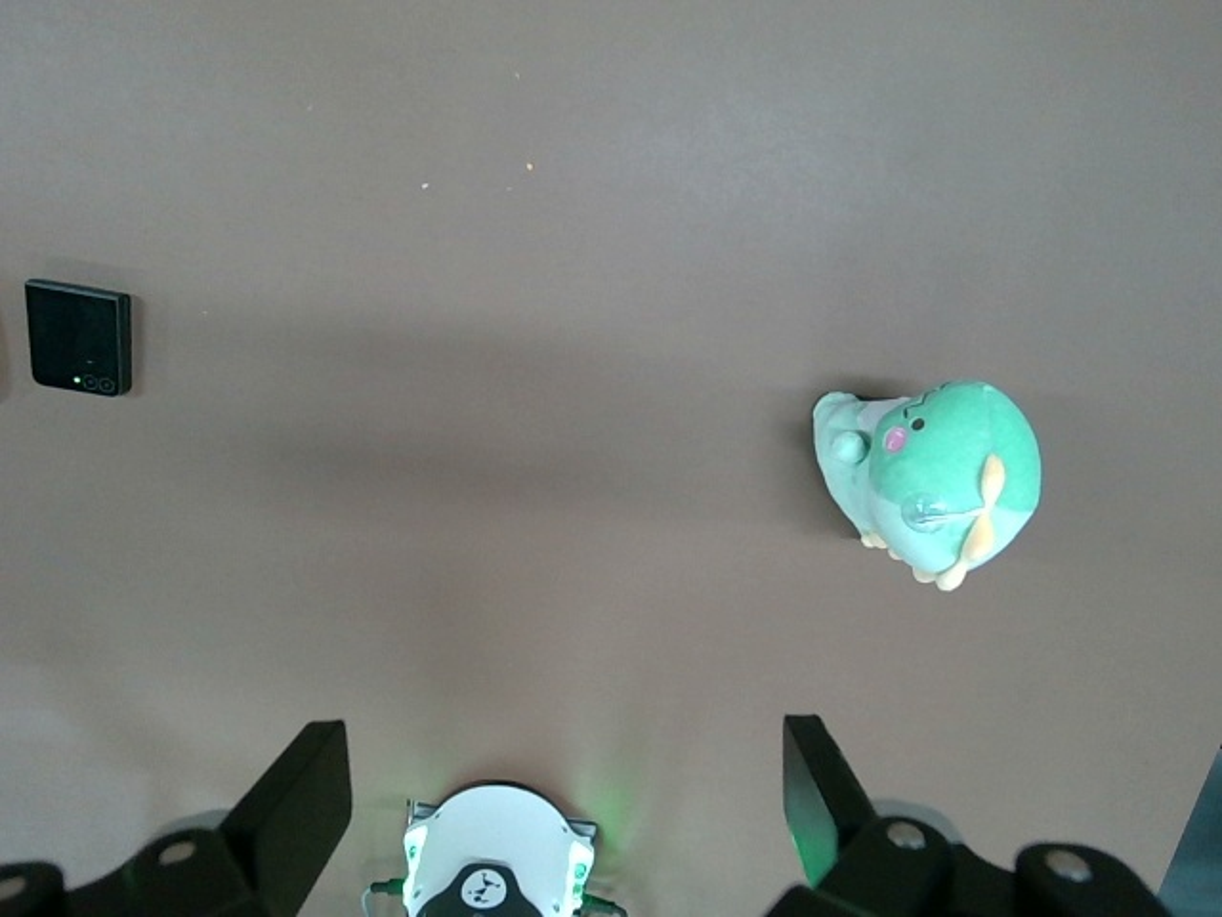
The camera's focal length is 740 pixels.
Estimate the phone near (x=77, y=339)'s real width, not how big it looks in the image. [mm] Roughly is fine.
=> roughly 80 millimetres
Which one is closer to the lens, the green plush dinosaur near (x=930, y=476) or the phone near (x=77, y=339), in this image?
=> the green plush dinosaur
